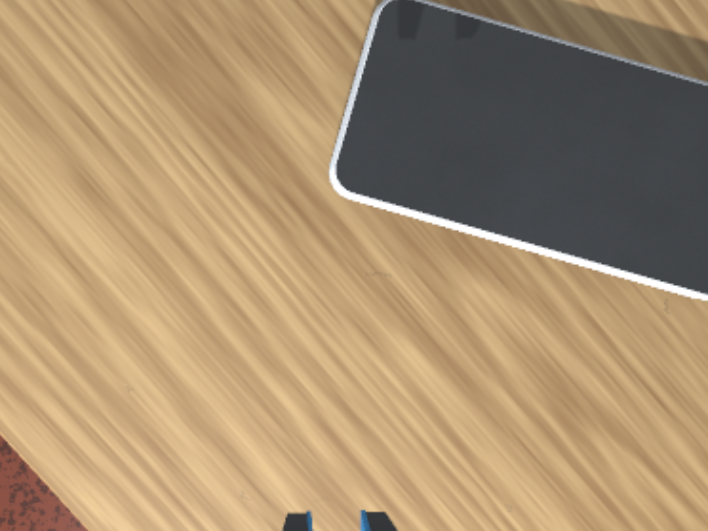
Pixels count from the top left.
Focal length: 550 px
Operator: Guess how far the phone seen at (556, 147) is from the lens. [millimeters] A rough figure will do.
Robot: The depth of the phone seen at (556, 147) is 202 millimetres.
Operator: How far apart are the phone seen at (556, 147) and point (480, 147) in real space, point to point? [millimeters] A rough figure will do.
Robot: The direct distance between the phone seen at (556, 147) and point (480, 147) works out to 27 millimetres.
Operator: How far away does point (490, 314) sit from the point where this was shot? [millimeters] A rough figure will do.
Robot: Point (490, 314) is at a depth of 212 millimetres.
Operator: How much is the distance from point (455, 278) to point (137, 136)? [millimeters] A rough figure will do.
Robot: distance from point (455, 278) to point (137, 136) is roughly 129 millimetres
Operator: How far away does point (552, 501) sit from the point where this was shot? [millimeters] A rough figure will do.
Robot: The distance from the camera to point (552, 501) is 219 millimetres.
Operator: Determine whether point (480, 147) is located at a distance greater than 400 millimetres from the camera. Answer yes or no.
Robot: No
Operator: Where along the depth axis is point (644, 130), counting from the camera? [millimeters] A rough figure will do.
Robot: From the viewpoint of this photo, point (644, 130) is 206 millimetres away.
